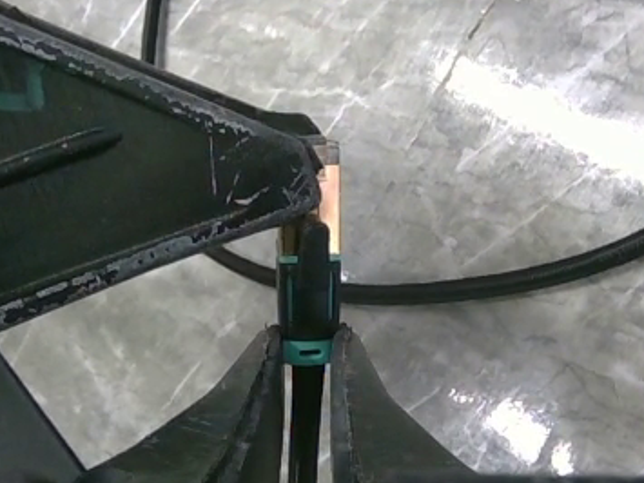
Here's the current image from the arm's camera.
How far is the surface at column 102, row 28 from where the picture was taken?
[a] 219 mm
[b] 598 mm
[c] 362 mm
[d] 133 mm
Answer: c
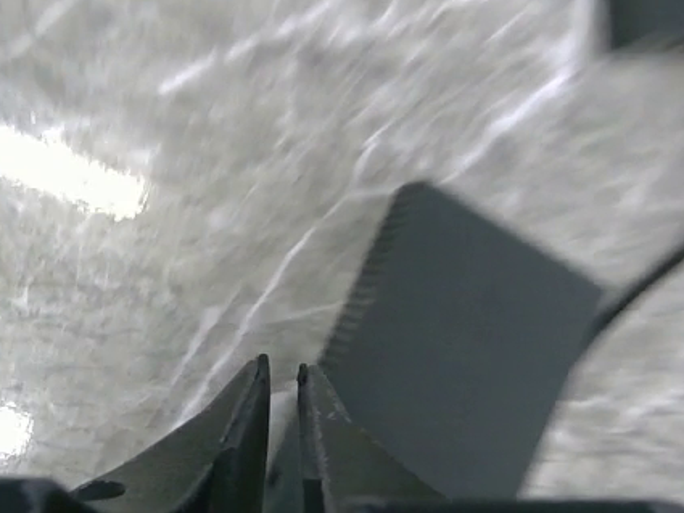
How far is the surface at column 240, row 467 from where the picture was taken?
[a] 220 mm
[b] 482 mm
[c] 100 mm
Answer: c
